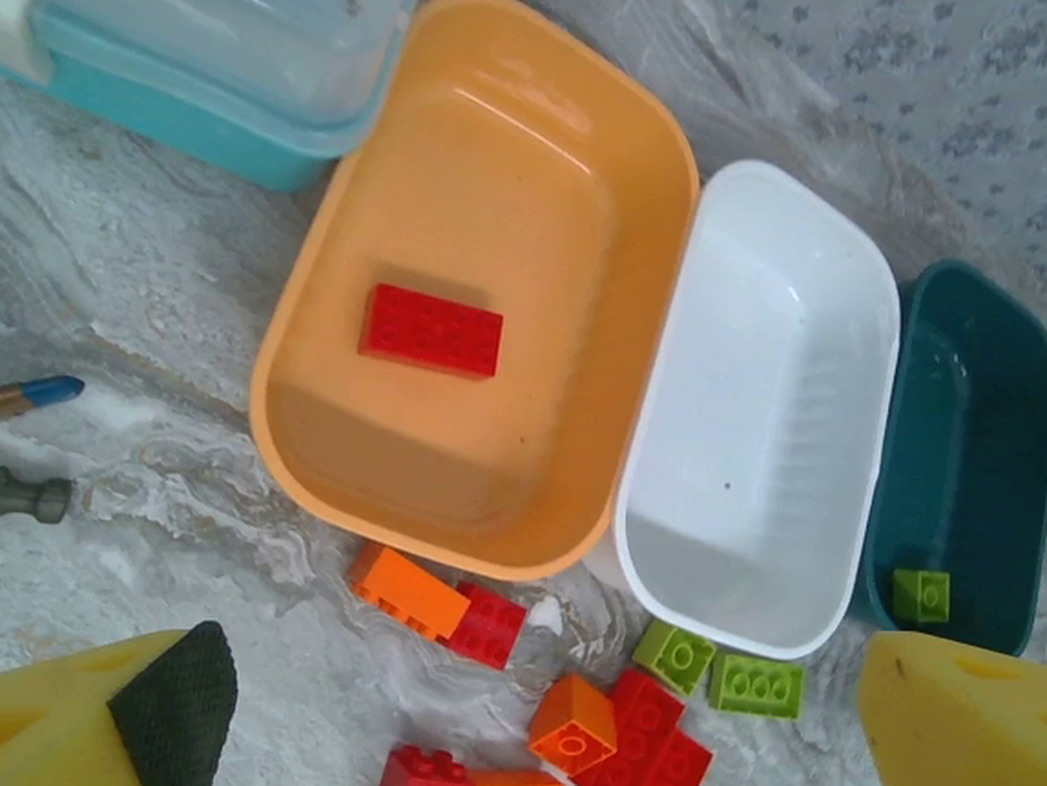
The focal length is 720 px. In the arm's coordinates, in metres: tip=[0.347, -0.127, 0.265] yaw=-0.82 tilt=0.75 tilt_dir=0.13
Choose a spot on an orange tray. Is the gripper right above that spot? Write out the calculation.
Orange tray: pixel (535, 197)
Where the gripper would land: (262, 548)
Offset right in the picture: about 0.130 m
Offset up in the picture: about 0.184 m
Picture right, in the arm's axes = (cos(yaw), sin(yaw)) = (cos(-0.82), sin(-0.82)) = (0.682, -0.731)
Picture up, in the arm's axes = (-sin(yaw), cos(yaw)) = (0.731, 0.682)
Move = offset right * picture right + offset up * picture up = 0.130 * (0.682, -0.731) + 0.184 * (0.731, 0.682) = (0.223, 0.030) m
Goal = tip + move = (0.347, -0.127) + (0.223, 0.030) = (0.570, -0.097) m
Length of the move = sqrt(0.223^2 + 0.030^2) = 0.225 m
Lined up (within 0.02 m)? 0.225 >= 0.02, so no
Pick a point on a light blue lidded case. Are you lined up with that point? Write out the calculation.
Light blue lidded case: pixel (207, 33)
Where the gripper would land: (262, 548)
Offset right in the picture: about -0.040 m
Offset up in the picture: about 0.165 m
Picture right, in the arm's axes = (cos(yaw), sin(yaw)) = (cos(-0.82), sin(-0.82)) = (0.682, -0.731)
Picture up, in the arm's axes = (-sin(yaw), cos(yaw)) = (0.731, 0.682)
Move = offset right * picture right + offset up * picture up = -0.040 * (0.682, -0.731) + 0.165 * (0.731, 0.682) = (0.093, 0.142) m
Goal = tip + move = (0.347, -0.127) + (0.093, 0.142) = (0.440, 0.015) m
Length of the move = sqrt(0.093^2 + 0.142^2) = 0.170 m
Lined up (within 0.02 m)? 0.170 >= 0.02, so no
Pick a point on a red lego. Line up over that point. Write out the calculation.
Red lego: pixel (431, 329)
Where the gripper would land: (262, 548)
Offset right in the picture: about 0.067 m
Offset up in the picture: about 0.101 m
Picture right, in the arm's axes = (cos(yaw), sin(yaw)) = (cos(-0.82), sin(-0.82)) = (0.682, -0.731)
Picture up, in the arm's axes = (-sin(yaw), cos(yaw)) = (0.731, 0.682)
Move = offset right * picture right + offset up * picture up = 0.067 * (0.682, -0.731) + 0.101 * (0.731, 0.682) = (0.120, 0.020) m
Goal = tip + move = (0.347, -0.127) + (0.120, 0.020) = (0.467, -0.107) m
Length of the move = sqrt(0.120^2 + 0.020^2) = 0.122 m
Lined up already (within 0.02 m)? 0.122 >= 0.02, so no
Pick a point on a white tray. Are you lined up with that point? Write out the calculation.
White tray: pixel (772, 398)
Where the gripper would land: (262, 548)
Offset right in the picture: about 0.301 m
Offset up in the picture: about 0.085 m
Picture right, in the arm's axes = (cos(yaw), sin(yaw)) = (cos(-0.82), sin(-0.82)) = (0.682, -0.731)
Picture up, in the arm's axes = (-sin(yaw), cos(yaw)) = (0.731, 0.682)
Move = offset right * picture right + offset up * picture up = 0.301 * (0.682, -0.731) + 0.085 * (0.731, 0.682) = (0.267, -0.162) m
Goal = tip + move = (0.347, -0.127) + (0.267, -0.162) = (0.614, -0.289) m
Length of the move = sqrt(0.267^2 + (-0.162)^2) = 0.312 m
Lined up (within 0.02 m)? 0.312 >= 0.02, so no
